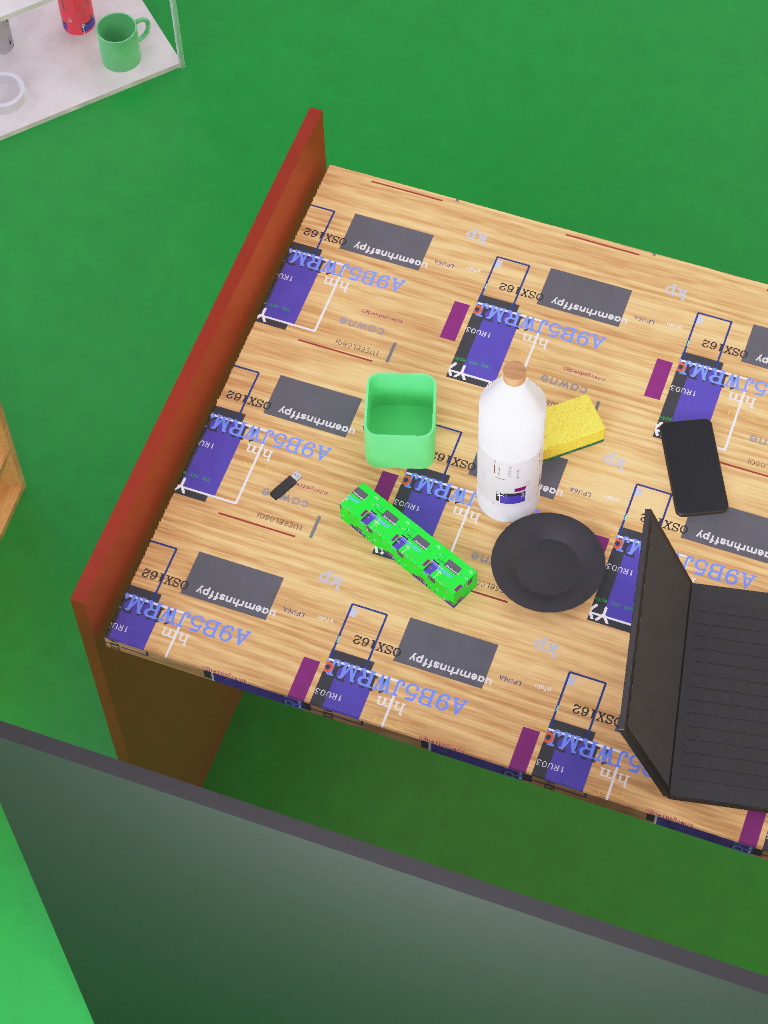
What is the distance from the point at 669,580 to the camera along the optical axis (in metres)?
2.97

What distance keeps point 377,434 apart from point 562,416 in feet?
0.88

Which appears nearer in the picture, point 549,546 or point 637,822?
point 549,546

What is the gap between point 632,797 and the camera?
2920 mm

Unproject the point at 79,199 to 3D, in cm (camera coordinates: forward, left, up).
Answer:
(453.2, 61.0, 62.6)

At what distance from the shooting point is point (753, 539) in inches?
122.36

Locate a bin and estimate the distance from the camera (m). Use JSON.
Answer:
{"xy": [400, 420], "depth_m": 3.214}

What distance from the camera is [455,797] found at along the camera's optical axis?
152.14 inches

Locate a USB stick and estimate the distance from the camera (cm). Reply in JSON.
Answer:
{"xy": [285, 485], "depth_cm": 315.8}

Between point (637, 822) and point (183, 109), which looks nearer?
point (637, 822)

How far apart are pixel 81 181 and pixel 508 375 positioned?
1.91 meters

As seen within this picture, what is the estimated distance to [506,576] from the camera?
3073 mm

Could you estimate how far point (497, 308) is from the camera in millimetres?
3312

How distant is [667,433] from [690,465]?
6.0 cm

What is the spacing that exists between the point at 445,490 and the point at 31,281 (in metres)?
1.55

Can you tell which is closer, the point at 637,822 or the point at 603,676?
the point at 603,676

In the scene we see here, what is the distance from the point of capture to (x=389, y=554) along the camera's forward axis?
3.10 m

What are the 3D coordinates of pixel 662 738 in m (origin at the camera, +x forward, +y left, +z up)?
(2.894, -0.356, -0.290)

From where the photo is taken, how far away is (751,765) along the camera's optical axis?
2.92 metres
